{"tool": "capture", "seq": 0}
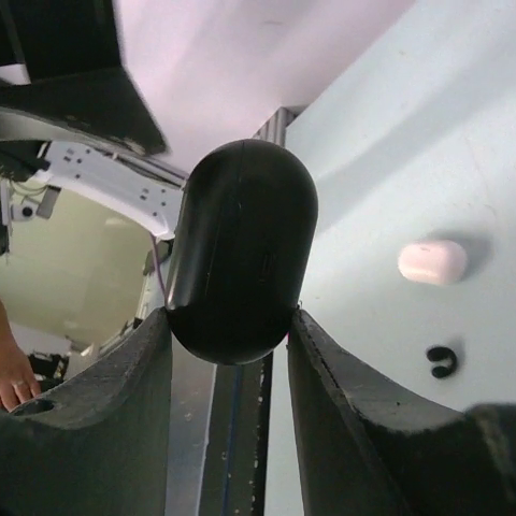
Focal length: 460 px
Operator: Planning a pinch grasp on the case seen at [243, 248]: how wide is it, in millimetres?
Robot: 38
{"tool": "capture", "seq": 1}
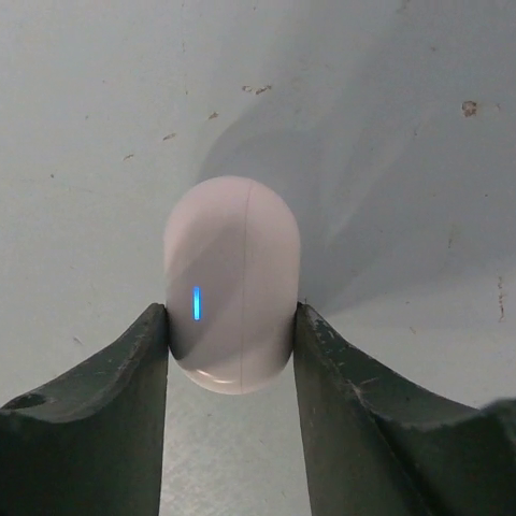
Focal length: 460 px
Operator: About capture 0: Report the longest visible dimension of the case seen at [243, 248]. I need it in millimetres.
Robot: 64
